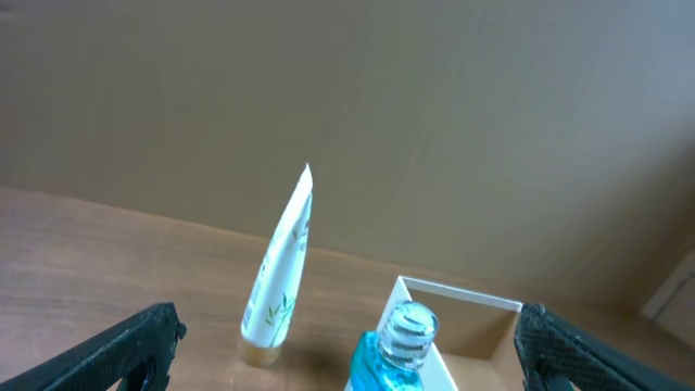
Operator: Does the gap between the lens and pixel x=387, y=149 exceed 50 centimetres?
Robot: yes
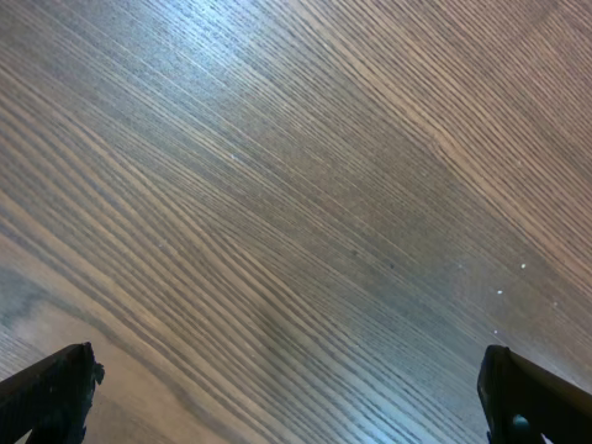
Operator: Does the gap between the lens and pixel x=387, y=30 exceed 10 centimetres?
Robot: yes
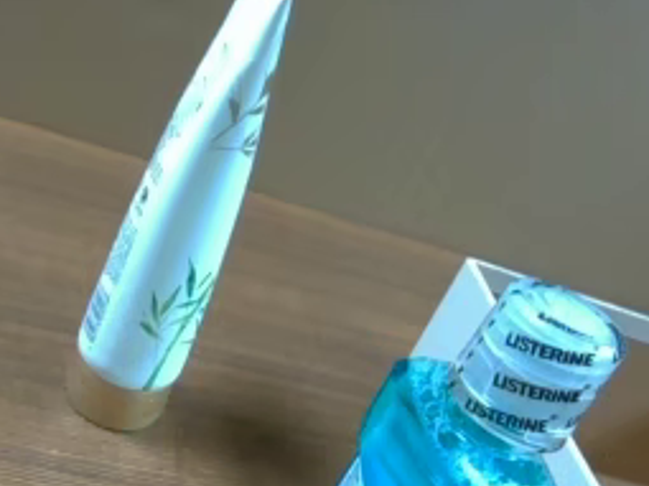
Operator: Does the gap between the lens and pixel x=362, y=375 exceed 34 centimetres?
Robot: yes
